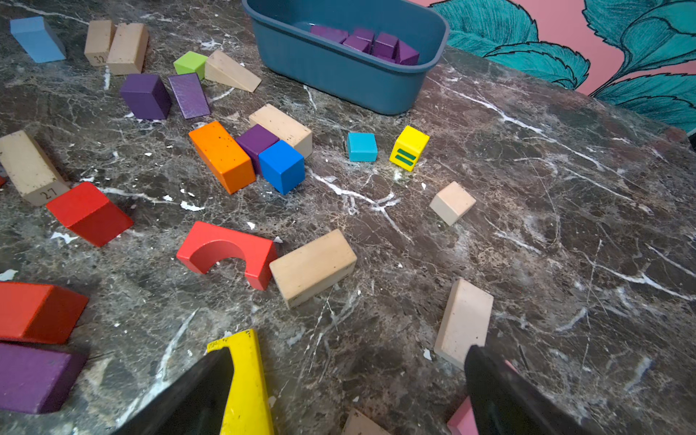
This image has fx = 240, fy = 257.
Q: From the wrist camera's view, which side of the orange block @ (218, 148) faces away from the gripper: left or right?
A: left
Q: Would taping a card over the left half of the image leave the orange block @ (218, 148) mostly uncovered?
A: no
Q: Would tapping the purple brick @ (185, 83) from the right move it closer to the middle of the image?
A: no
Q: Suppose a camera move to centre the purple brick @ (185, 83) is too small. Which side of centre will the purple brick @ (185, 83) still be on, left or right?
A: left
